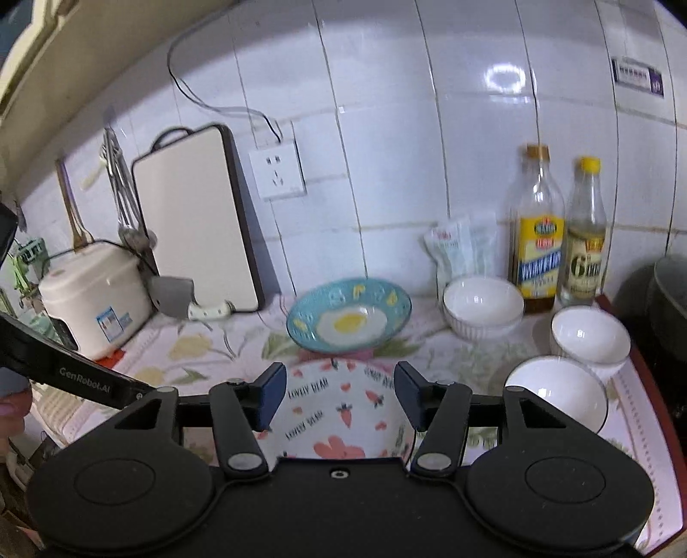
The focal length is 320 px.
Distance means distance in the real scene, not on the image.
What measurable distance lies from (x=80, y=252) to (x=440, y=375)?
32.75 inches

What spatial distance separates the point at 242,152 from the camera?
504mm

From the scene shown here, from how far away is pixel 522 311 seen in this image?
37.1cm

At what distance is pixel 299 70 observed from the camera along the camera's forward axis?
0.40 m

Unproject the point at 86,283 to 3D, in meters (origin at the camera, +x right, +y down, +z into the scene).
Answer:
(-0.518, -0.026, 0.497)

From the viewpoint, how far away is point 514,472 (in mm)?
48

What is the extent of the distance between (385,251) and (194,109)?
45.0 centimetres

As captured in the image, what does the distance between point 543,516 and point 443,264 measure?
0.47 m

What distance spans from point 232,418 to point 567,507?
0.252 feet

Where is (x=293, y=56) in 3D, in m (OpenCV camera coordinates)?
(-0.072, -0.376, 0.390)

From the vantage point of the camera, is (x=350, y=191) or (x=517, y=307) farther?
(x=350, y=191)

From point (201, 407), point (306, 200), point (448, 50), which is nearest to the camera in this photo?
point (201, 407)

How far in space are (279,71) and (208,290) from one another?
447 millimetres

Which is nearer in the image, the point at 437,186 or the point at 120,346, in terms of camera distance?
the point at 437,186

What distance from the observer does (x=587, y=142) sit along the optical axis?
0.33 metres

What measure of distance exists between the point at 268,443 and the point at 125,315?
1.655 ft

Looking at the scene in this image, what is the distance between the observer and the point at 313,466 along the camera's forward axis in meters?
0.06

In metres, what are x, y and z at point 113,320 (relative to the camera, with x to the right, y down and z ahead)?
(-0.493, 0.054, 0.563)

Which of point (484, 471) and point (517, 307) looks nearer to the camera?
point (484, 471)

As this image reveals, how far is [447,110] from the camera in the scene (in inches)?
15.18

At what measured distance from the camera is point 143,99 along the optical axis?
0.48 m

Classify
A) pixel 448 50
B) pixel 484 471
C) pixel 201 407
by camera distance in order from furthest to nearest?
pixel 448 50 > pixel 201 407 > pixel 484 471

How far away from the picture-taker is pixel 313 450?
30.3 cm
